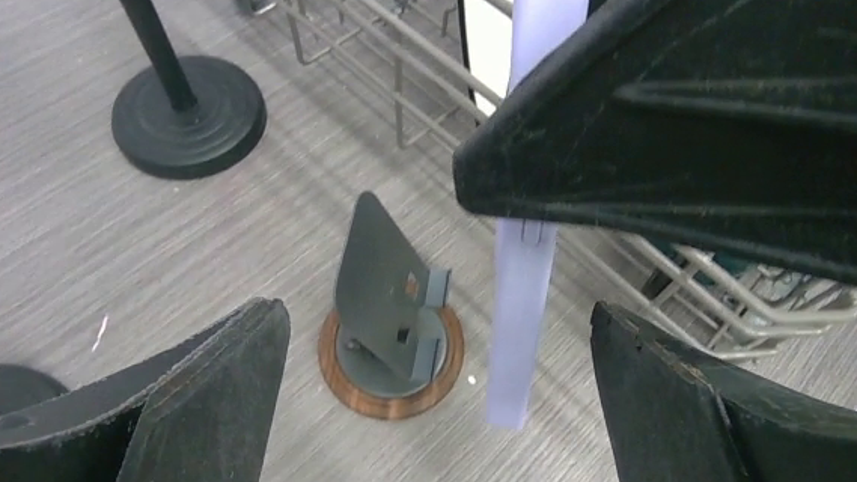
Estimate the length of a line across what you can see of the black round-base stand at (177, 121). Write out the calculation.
Real span: about 10.8 cm
Edges: (117, 141), (261, 95)
Apparent span = sqrt((261 - 117)^2 + (141 - 95)^2) = 151 px
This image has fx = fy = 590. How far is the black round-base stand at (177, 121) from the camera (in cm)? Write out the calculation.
Depth = focal length * real span / apparent span = 590 * 10.8 / 151 = 42.2 cm
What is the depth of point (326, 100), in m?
0.475
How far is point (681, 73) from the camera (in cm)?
8.3
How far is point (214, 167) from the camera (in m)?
0.431
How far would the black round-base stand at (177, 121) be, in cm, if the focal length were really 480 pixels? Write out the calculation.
Depth = focal length * real span / apparent span = 480 * 10.8 / 151 = 34.3 cm
